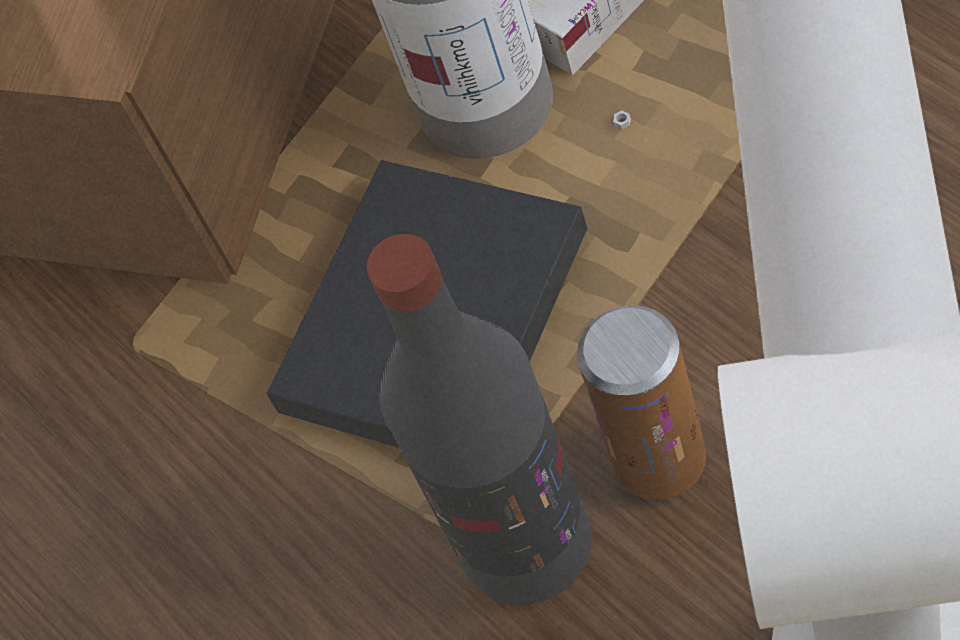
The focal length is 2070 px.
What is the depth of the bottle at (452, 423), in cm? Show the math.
Physical size ≈ 7.4 cm
Opposite edges: (399, 445), (539, 389)
Size in pixels = √((539 − 399)² + (445 − 389)²) = 151 px
Distance from the camera = focal length × physical size / size in pixels = 2070 × 7.4 / 151 = 101.4 cm
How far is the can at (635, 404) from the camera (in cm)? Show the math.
Physical size ≈ 5.1 cm
Opposite edges: (595, 415), (690, 391)
Size in pixels = √((690 − 595)² + (415 − 391)²) = 98 px
Distance from the camera = focal length × physical size / size in pixels = 2070 × 5.1 / 98 = 107.7 cm
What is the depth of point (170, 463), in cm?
124.2
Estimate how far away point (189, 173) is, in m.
1.218
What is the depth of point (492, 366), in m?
0.976
